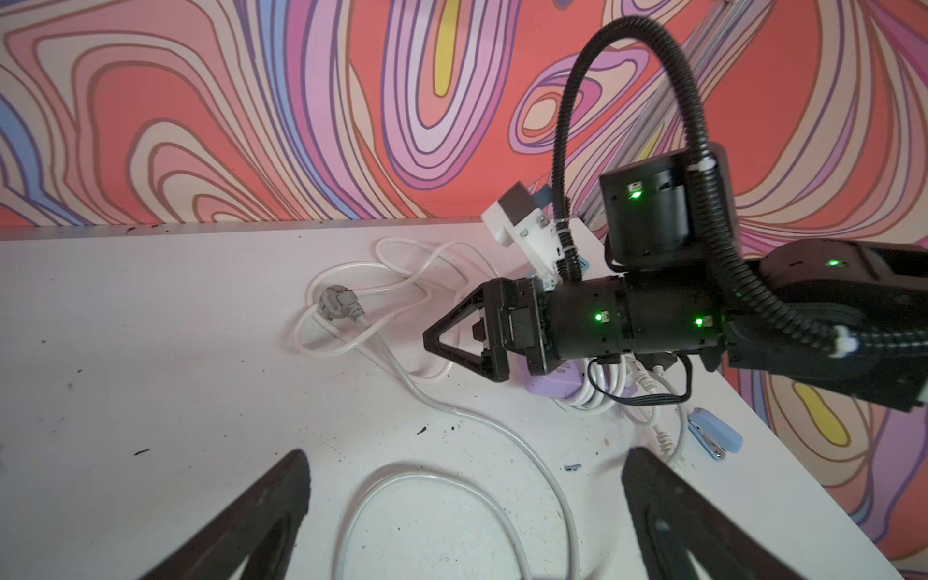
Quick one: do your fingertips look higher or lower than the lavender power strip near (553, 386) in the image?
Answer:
Lower.
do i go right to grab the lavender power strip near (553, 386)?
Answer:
yep
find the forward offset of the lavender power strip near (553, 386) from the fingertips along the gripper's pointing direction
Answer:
0.203 meters forward.
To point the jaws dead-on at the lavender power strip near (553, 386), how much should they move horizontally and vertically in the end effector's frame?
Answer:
0.094 meters right, 0.160 meters down.
